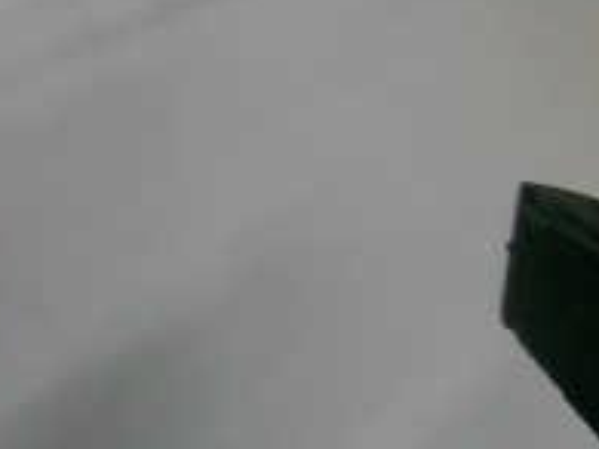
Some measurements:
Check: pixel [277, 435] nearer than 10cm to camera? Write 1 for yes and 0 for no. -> 0
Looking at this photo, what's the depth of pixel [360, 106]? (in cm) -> It's roughly 20.1cm from the lens.
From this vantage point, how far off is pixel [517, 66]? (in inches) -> Maybe 8.9in.
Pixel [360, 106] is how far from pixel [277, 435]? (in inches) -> 4.0in
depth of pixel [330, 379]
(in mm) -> I'd say 151mm.
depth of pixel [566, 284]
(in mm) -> Around 92mm.
